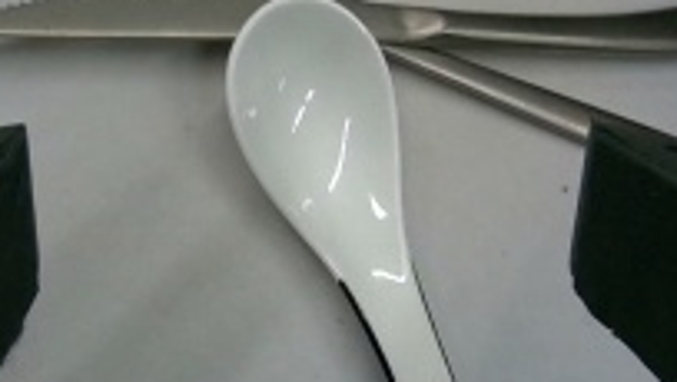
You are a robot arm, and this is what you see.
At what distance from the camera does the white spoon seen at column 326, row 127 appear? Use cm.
The camera is 18 centimeters from the white spoon seen at column 326, row 127.

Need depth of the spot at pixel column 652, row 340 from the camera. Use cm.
Roughly 9 centimeters.

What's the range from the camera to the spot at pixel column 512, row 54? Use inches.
8 inches or so.

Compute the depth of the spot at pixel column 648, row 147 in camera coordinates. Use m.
Approximately 0.09 meters.

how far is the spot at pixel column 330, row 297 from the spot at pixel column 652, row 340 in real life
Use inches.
~4 inches

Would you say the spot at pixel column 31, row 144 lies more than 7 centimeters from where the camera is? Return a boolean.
True

